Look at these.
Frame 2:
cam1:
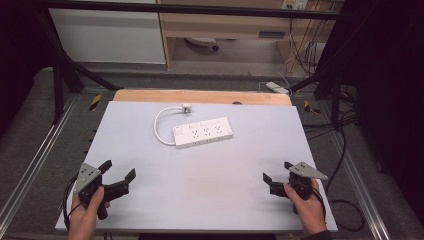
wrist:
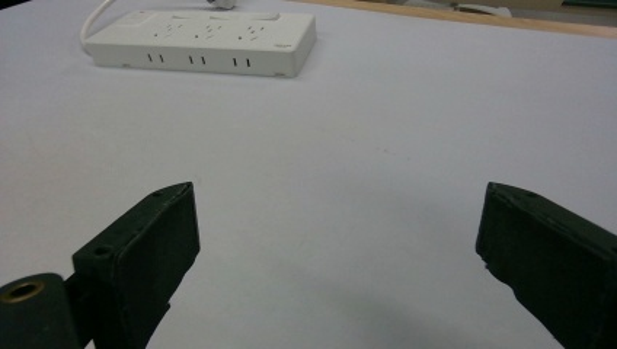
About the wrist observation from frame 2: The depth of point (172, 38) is 11.6 inches.
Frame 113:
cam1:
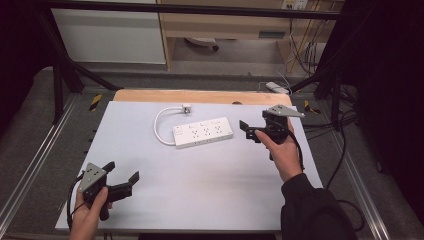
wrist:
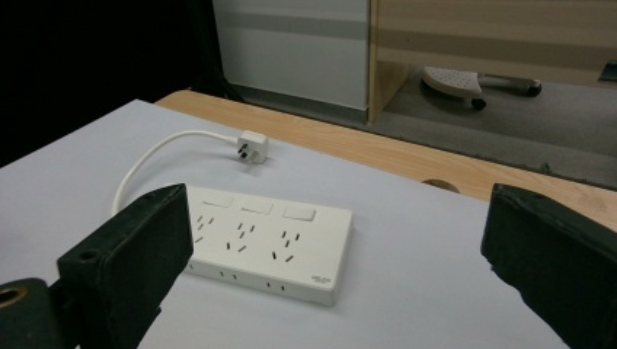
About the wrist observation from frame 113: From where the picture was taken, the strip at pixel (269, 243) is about 10.9 inches away.
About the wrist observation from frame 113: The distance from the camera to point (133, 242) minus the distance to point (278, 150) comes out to -14.3 inches.
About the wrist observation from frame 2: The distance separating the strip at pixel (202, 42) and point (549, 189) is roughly 11.1 inches.
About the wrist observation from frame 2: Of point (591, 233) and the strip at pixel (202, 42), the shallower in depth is point (591, 233).
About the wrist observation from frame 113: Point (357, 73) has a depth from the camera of 57.9 inches.
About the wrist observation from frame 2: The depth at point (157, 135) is 9.0 inches.
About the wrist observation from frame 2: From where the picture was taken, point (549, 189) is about 6.7 inches away.
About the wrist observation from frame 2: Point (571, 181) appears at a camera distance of 6.9 inches.
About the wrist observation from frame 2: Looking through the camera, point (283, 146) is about 8.3 inches away.
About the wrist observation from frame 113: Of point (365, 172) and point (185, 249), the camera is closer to point (185, 249).
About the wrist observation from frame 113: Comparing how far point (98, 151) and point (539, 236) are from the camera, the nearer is point (539, 236).
